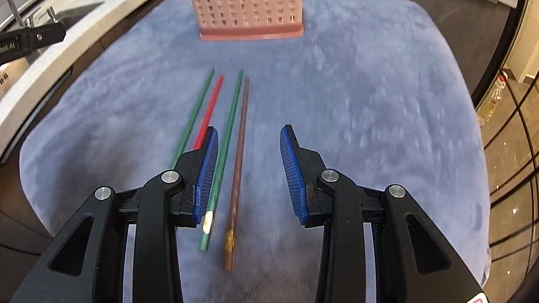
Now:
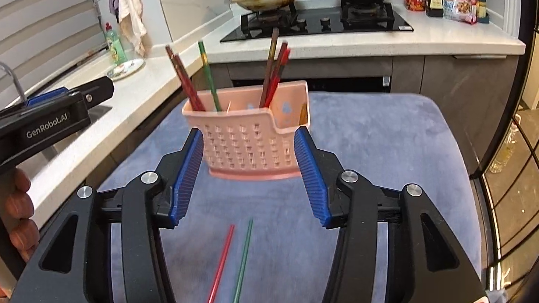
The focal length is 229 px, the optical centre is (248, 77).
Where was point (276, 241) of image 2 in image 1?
[268, 90]
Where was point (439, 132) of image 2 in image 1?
[428, 27]
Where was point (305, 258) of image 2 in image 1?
[300, 106]
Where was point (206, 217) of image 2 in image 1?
[195, 72]
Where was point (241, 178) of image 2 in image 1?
[233, 39]
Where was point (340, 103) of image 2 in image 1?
out of view
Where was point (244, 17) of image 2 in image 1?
out of view
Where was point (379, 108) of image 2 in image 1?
[369, 0]
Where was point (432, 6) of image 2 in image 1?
out of view
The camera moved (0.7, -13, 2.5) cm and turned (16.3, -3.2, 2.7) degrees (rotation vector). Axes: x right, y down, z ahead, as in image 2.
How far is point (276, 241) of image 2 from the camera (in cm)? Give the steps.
In image 1: (268, 90)
Lens distortion: too large to triangulate
Depth by eye ≈ 25.6 cm
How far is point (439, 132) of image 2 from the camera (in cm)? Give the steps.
In image 1: (428, 27)
Lens distortion: too large to triangulate
Depth by eye ≈ 32.8 cm
